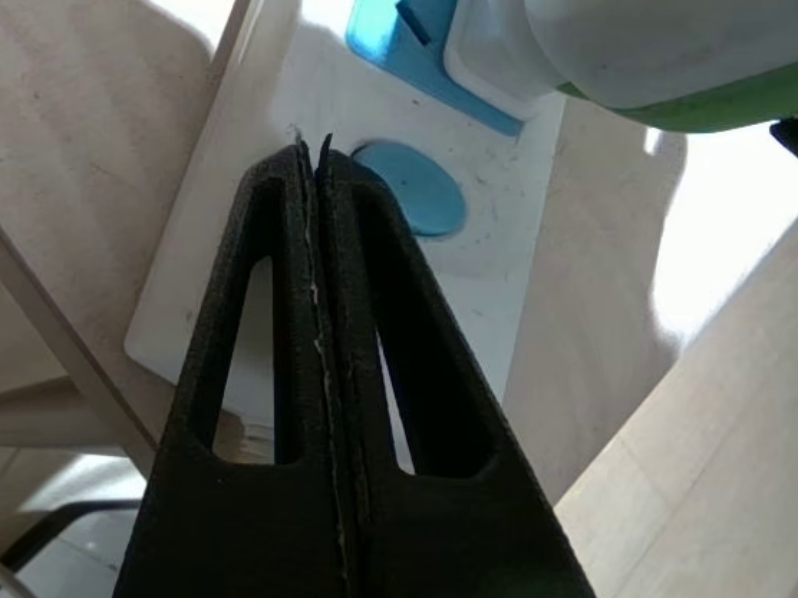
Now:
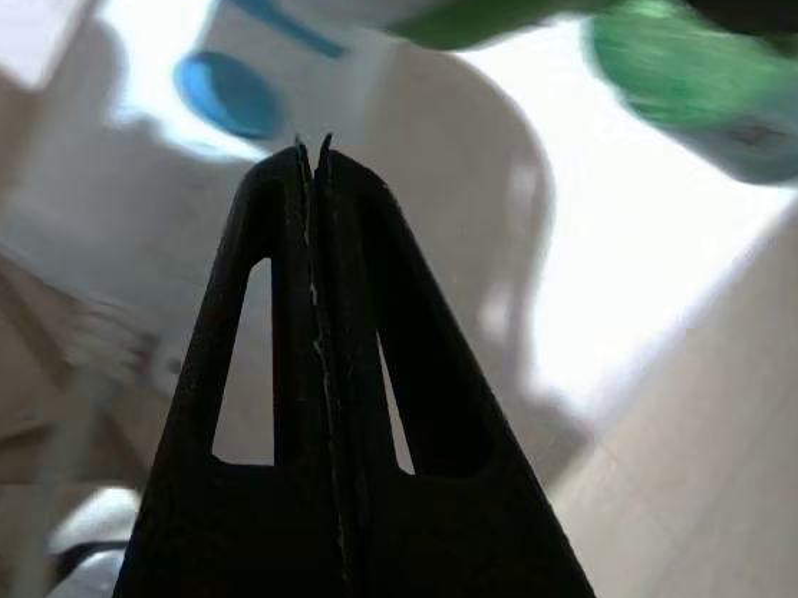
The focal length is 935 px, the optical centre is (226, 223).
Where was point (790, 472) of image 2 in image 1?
[781, 439]
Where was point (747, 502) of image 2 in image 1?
[738, 468]
